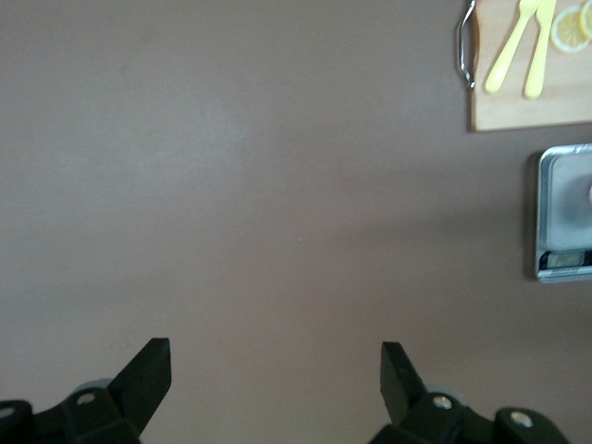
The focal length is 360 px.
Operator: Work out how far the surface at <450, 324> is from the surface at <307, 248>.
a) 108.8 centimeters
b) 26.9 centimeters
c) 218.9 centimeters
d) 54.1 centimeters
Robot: b
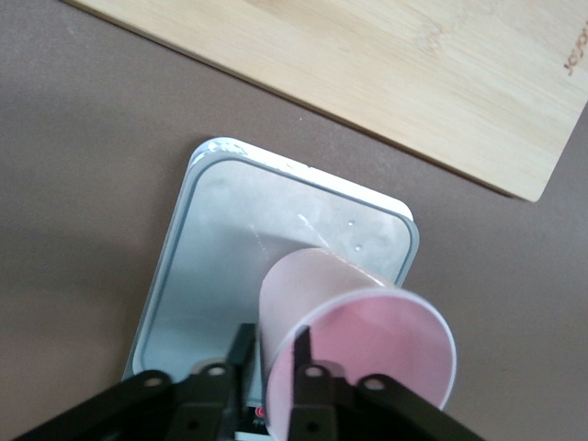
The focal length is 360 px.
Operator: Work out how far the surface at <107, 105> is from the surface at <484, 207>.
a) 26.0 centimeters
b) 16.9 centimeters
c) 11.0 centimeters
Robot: a
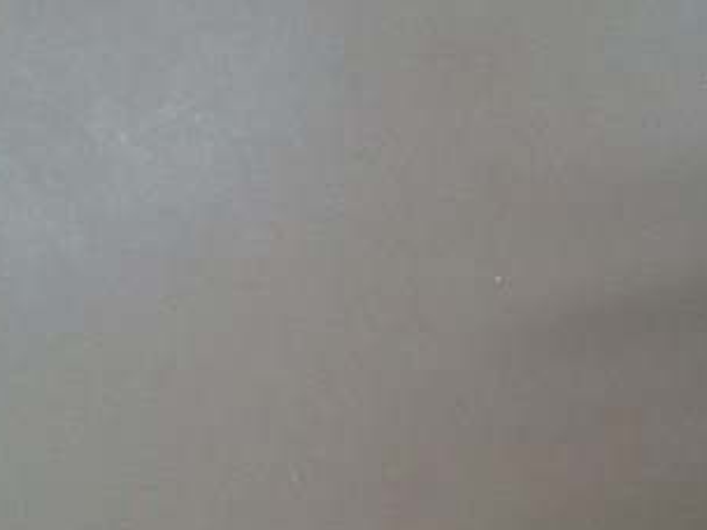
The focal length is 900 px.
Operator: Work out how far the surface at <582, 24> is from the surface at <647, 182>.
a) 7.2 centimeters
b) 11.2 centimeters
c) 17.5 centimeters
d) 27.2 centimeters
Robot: b
